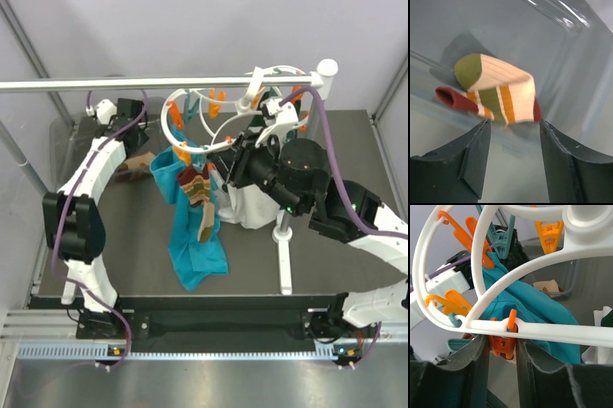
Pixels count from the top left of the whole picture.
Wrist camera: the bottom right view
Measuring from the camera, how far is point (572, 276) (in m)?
0.690

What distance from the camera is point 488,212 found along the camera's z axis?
11.8 cm

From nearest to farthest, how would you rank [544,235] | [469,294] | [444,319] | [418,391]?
1. [418,391]
2. [444,319]
3. [544,235]
4. [469,294]

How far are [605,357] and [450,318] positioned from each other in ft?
1.147

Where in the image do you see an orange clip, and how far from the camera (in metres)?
[504,350], 0.130 metres

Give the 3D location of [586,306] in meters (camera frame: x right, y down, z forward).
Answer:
(0.268, 0.001, 0.597)

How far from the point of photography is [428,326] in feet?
2.370

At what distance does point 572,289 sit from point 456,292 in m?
0.562

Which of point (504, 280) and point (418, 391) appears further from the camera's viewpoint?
point (504, 280)

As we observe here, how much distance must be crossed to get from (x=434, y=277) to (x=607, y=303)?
1.780 feet

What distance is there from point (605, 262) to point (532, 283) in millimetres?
302

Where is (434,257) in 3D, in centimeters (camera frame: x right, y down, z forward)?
(-31.3, -19.8, 66.1)

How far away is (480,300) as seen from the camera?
0.378ft

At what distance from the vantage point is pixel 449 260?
1.173ft

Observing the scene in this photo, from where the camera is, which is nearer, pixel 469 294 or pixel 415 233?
pixel 415 233

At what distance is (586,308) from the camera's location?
593mm

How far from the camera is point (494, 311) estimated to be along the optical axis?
159mm

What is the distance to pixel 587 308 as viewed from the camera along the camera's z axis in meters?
0.593

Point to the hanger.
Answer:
[562, 334]
